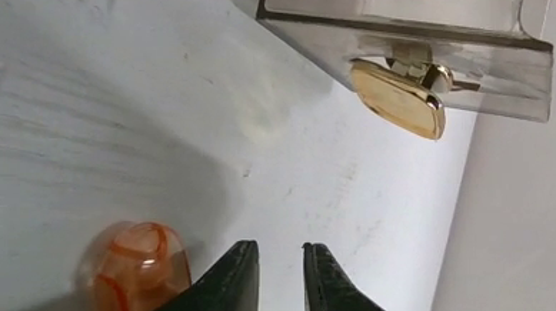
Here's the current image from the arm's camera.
how far do I still have to push forward to be even with the gold knob seen at x=399, y=100
3.4 cm.
The gold knob seen at x=399, y=100, relative to the gripper: left side or right side?
For the gold knob seen at x=399, y=100, it's right.
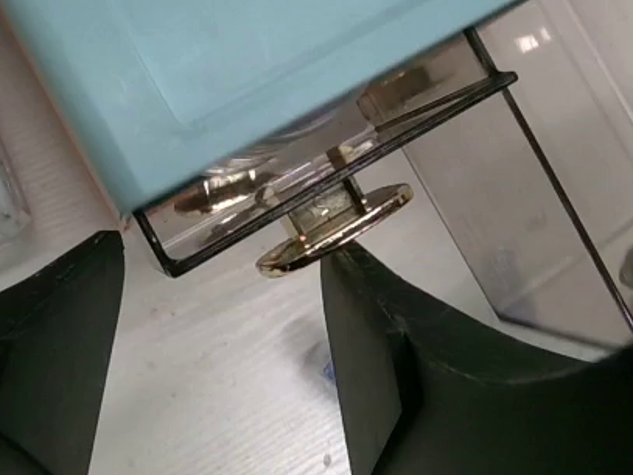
The gold knob seen at x=338, y=231, relative to the gripper: left side or right side?
For the gold knob seen at x=338, y=231, it's right.
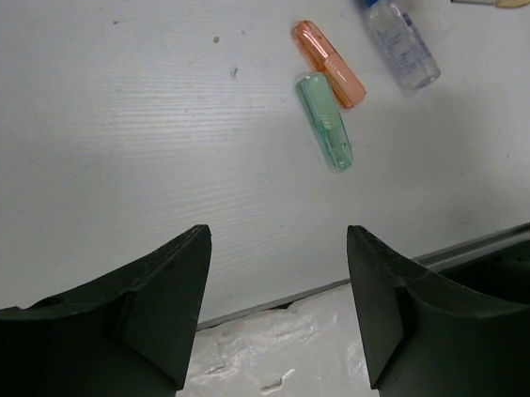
The bottle, relative to the gripper: left side or right side?
For the bottle, it's right.
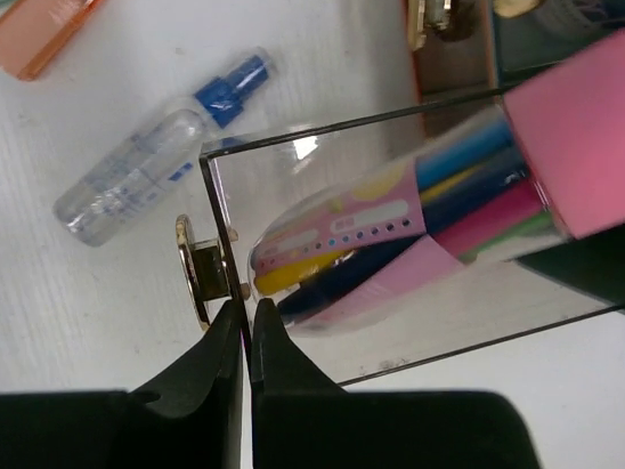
The pink eraser seen at x=575, y=136, relative to the gripper: left side or right side?
For the pink eraser seen at x=575, y=136, it's right.
